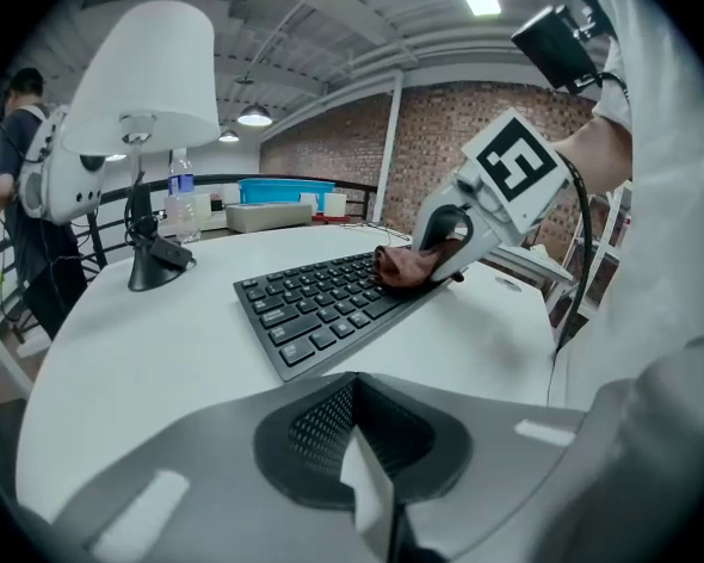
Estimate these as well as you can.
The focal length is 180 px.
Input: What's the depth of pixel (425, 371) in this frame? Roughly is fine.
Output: Looks like 13 cm.
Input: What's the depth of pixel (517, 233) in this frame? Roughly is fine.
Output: Looks like 14 cm.
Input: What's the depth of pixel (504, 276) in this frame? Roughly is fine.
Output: Looks like 38 cm.
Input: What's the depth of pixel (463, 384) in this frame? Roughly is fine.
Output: Looks like 12 cm.
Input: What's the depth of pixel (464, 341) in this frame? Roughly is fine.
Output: Looks like 16 cm.
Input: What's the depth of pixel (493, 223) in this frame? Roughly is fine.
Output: Looks like 15 cm.
